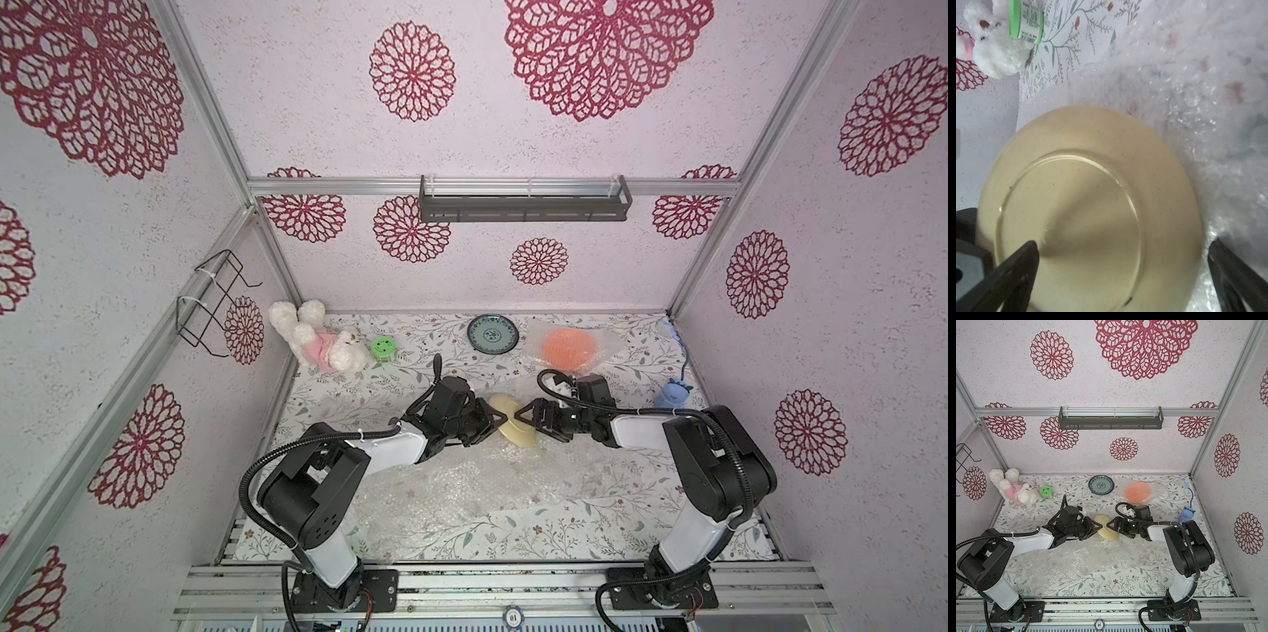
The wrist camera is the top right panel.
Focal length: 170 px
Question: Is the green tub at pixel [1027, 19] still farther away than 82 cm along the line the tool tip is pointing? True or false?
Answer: false

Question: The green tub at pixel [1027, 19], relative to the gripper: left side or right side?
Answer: left

